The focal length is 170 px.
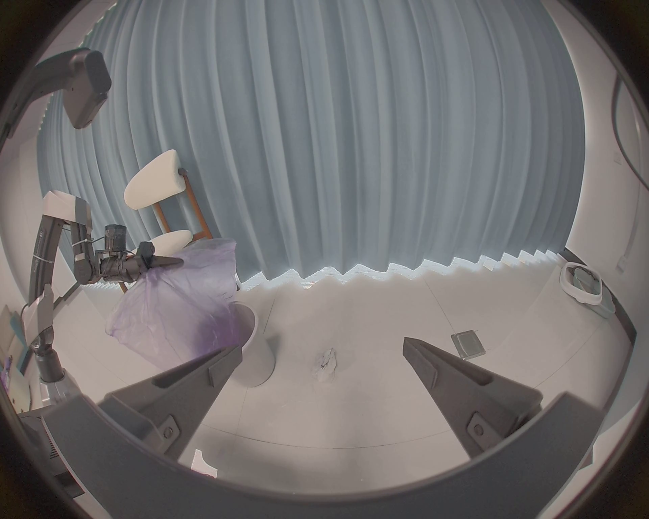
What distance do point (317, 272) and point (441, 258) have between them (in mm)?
744

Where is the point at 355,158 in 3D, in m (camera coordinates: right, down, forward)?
(0.130, -0.415, 0.640)

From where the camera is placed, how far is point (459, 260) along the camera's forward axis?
957mm

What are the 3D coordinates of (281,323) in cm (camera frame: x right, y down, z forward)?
(-18.7, 28.1, 74.6)

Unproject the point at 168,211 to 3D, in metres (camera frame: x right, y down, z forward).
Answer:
(-0.864, -0.276, 0.758)

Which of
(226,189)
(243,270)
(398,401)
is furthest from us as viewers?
(243,270)

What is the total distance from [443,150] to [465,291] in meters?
0.694

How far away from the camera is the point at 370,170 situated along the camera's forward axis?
66.3 cm

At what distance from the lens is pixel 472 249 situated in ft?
2.816

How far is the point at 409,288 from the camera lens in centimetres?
84.0

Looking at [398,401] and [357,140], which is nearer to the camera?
[398,401]

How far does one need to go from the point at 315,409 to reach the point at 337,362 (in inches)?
7.03

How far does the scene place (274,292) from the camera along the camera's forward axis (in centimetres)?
93.4

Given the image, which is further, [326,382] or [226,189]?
[226,189]

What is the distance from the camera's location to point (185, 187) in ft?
1.999

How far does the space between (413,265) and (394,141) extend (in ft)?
2.089

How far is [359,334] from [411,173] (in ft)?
2.323

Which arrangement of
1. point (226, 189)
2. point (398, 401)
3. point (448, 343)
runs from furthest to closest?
point (226, 189), point (448, 343), point (398, 401)

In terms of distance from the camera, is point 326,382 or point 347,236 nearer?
point 326,382

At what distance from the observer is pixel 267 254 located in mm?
898

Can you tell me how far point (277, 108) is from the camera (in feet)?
1.741

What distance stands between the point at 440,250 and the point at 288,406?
3.368 ft

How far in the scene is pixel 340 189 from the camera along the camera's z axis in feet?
2.296
